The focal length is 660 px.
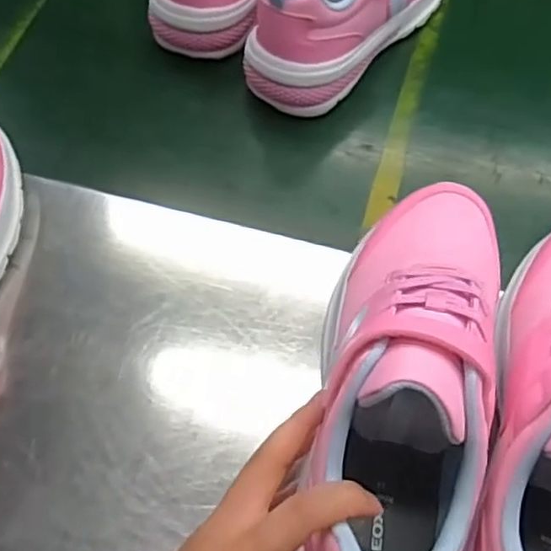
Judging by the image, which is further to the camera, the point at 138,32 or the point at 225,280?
the point at 138,32

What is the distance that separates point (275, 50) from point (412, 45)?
5.99 inches

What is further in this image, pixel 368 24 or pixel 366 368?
pixel 368 24

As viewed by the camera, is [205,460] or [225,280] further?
[225,280]

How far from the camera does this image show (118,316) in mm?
435

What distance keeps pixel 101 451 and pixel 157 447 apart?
3.2cm

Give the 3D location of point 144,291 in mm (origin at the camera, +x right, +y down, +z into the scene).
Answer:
(-85, 10, 442)

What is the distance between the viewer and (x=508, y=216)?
0.499 m

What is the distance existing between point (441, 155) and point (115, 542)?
35.8 centimetres

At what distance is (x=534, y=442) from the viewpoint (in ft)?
0.965

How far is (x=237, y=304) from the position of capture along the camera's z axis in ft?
1.440

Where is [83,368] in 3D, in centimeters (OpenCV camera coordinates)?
(-11.8, 5.7, 42.1)

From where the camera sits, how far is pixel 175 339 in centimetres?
42.9

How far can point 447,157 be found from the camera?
52.0 centimetres

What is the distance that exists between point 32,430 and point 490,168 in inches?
14.79

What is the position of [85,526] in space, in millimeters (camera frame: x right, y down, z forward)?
(-103, 137, 378)

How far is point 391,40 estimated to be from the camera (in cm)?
55.9

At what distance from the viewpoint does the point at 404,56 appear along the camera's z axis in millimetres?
569

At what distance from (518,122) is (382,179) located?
0.129 meters

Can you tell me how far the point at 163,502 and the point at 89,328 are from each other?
0.389 ft

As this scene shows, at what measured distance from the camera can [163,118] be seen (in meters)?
0.531

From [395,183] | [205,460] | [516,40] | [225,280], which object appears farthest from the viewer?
[516,40]

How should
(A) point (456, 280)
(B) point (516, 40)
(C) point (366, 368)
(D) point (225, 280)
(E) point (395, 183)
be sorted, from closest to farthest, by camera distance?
(C) point (366, 368), (A) point (456, 280), (D) point (225, 280), (E) point (395, 183), (B) point (516, 40)
